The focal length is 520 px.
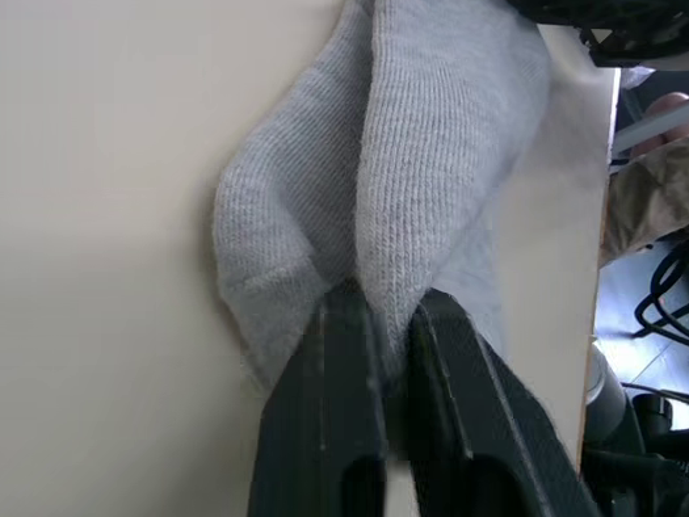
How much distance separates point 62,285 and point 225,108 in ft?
0.18

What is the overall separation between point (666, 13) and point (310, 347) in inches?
8.42

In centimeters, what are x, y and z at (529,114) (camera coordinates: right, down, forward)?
(6.0, -4.7, 17.0)

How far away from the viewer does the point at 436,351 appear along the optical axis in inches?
2.81

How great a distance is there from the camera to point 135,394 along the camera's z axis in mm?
90

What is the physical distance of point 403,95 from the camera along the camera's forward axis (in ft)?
0.38

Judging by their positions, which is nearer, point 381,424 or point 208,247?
point 381,424

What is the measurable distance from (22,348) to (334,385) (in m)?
0.06

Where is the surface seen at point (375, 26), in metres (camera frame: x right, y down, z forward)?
(0.008, -0.062, 0.138)

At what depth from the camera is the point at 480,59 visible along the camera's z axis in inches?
6.14

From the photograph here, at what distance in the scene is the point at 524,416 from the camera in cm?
6.5

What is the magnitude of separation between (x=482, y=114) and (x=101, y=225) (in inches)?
3.59

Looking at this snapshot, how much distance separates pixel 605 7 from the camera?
0.20 m

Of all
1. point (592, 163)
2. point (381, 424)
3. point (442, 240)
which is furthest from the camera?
point (592, 163)

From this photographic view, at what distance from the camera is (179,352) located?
0.10 m

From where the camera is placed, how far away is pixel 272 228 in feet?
0.32

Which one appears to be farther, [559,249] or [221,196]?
[559,249]

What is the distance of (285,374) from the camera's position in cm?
7.0

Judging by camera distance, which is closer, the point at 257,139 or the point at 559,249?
the point at 257,139

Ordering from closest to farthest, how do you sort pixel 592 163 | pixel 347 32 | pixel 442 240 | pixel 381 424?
pixel 381 424 < pixel 442 240 < pixel 347 32 < pixel 592 163

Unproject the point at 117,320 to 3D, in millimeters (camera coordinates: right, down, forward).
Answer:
(-42, 11, 93)

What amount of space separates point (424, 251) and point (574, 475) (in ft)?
0.13

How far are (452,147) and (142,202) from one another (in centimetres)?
6.4
